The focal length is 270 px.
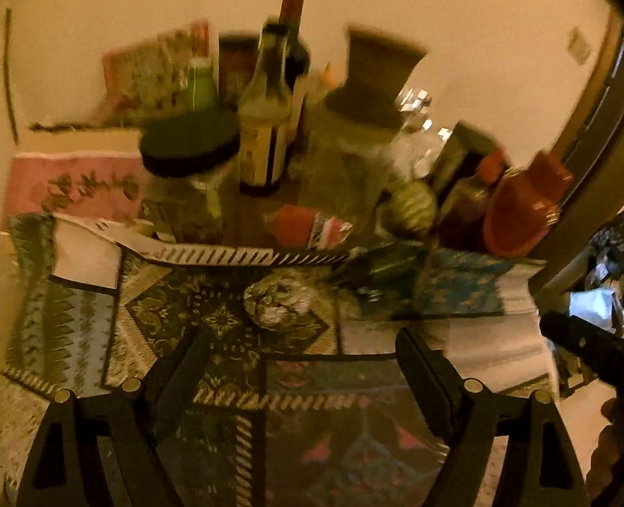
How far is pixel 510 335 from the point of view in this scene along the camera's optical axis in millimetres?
301

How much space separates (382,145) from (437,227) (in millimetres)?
175

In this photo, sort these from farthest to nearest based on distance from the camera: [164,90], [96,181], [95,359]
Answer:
[164,90], [96,181], [95,359]

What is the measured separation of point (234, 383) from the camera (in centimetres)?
22.1

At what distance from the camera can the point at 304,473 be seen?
179 mm

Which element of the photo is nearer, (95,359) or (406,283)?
(95,359)

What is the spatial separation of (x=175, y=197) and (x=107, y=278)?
115 millimetres

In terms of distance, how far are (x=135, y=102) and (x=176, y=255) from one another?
378mm

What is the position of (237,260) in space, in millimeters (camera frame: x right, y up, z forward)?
(-70, -6, 250)

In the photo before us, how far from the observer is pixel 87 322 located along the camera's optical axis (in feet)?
0.649

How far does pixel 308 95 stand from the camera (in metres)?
0.337

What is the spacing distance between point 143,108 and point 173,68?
0.310 ft

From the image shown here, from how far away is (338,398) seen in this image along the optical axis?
0.228m

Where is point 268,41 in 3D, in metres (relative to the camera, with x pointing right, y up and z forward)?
(-0.043, 0.226, 0.220)

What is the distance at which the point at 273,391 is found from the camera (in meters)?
0.223

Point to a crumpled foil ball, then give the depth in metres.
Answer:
(277,300), 0.247 metres

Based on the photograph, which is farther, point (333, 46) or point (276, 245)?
point (333, 46)

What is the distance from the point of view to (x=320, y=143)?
0.848ft
